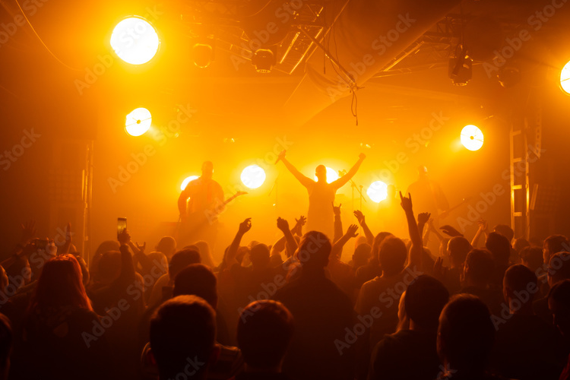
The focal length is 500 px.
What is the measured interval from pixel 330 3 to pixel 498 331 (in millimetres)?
5387

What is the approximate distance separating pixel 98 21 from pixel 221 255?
22.9 ft

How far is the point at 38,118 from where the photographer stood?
819 cm

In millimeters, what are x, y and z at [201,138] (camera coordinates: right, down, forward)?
(-2344, -1459, 14247)

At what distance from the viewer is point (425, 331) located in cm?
230

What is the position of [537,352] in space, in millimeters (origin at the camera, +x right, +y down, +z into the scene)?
(1300, 835, 2495)

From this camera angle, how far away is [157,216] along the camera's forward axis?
14.1m

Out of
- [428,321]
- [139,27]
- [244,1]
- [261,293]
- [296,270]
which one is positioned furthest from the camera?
[244,1]

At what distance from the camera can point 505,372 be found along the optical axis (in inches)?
98.8

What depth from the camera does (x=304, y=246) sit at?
9.89ft

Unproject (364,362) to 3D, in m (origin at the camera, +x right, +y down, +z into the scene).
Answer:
(0.51, 1.10, 3.16)

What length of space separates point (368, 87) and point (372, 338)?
834 centimetres

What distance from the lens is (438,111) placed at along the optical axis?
13338 mm

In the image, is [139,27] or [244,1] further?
[244,1]

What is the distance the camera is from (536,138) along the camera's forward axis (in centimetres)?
881

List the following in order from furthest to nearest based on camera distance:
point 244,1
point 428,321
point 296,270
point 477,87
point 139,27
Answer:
1. point 477,87
2. point 244,1
3. point 139,27
4. point 296,270
5. point 428,321

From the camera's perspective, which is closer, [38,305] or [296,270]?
[38,305]

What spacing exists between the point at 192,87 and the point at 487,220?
8.09 metres

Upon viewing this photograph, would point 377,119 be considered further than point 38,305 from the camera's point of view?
Yes

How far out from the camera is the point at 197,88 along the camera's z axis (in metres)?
12.9

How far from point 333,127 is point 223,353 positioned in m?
12.8

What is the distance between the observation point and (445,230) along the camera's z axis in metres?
5.55

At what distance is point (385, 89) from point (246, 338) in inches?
392
